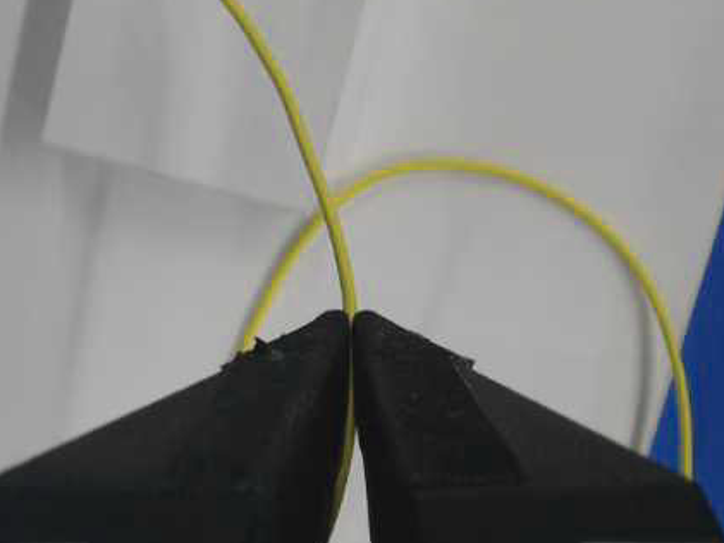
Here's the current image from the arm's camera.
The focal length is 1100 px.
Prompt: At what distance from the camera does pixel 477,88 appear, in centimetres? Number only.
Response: 23.9

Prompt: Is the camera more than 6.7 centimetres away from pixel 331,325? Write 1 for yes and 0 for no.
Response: 1

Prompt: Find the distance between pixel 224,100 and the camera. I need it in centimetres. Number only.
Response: 21.0

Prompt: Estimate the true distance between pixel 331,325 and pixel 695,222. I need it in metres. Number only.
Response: 0.127

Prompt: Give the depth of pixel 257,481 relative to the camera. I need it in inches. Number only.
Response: 3.0

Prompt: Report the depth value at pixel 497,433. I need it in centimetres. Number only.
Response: 9.4

